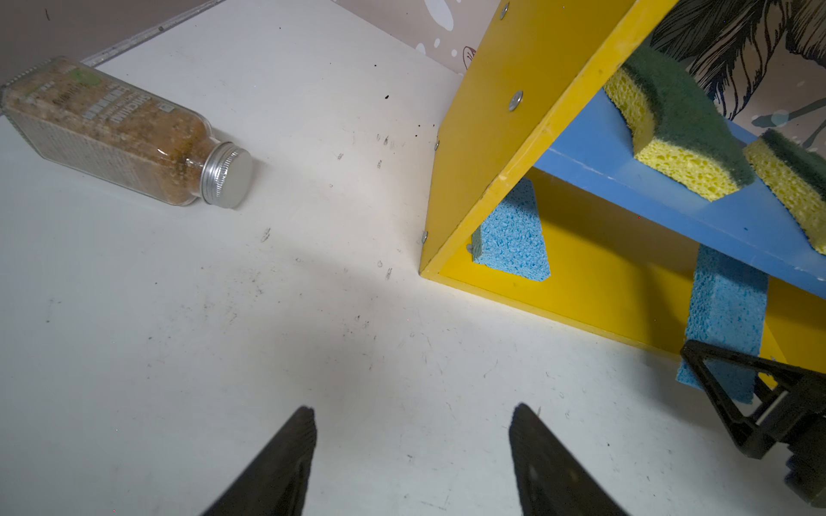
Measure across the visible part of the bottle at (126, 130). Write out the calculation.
Actual size ≈ 5.8 cm
Opposite edges: (107, 179), (143, 91)
Size in pixels = √((143 - 107)² + (179 - 91)²) = 95 px
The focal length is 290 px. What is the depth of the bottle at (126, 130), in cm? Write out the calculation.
Depth = focal length · actual size / size in pixels = 290 · 5.8 / 95 = 17.7 cm
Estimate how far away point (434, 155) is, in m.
0.339
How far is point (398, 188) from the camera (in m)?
0.294
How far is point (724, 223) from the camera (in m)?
0.172
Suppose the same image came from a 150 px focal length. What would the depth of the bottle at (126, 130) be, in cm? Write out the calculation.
Depth = focal length · actual size / size in pixels = 150 · 5.8 / 95 = 9.2 cm
